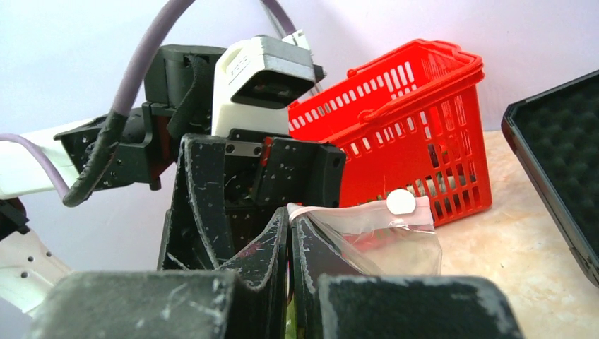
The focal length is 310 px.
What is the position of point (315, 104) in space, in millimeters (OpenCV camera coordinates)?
(35, -151, 693)

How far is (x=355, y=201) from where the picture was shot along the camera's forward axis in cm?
47.3

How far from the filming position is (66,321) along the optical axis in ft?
0.098

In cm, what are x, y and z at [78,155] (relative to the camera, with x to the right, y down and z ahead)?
(-19.1, -1.4, 26.0)

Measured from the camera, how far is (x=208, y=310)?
3.1 cm

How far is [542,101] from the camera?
1.118 ft

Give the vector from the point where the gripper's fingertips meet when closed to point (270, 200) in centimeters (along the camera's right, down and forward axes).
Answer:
(-1.7, 0.0, 6.9)

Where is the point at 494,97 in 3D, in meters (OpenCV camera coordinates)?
(0.415, -0.158, 0.647)

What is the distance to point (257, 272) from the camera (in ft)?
0.246

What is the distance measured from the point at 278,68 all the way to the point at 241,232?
0.114 m

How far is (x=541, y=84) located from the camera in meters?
0.573

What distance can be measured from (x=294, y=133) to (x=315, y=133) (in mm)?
50

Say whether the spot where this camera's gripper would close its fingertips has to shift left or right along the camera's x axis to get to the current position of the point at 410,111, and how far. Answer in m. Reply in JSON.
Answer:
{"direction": "right", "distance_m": 0.143}

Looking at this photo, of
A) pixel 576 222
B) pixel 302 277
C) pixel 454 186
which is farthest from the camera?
pixel 454 186

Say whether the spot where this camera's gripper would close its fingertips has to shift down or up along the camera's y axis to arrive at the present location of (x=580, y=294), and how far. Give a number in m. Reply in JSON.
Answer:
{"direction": "down", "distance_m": 0.111}

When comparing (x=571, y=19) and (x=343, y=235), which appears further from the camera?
(x=571, y=19)

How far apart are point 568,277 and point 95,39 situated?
3.010 ft

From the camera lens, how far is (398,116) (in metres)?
0.386

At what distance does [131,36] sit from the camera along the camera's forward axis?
705 mm

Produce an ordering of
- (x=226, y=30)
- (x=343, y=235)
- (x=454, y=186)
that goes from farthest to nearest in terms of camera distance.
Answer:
(x=226, y=30) > (x=454, y=186) > (x=343, y=235)

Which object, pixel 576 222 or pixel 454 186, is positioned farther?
pixel 454 186

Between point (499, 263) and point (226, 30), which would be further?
point (226, 30)

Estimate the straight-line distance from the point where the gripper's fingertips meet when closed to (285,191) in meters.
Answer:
0.076

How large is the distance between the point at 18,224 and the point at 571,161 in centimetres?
63.7

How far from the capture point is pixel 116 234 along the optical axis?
70.0 centimetres

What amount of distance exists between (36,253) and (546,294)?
1.977ft

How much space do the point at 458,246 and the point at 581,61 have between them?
0.390m
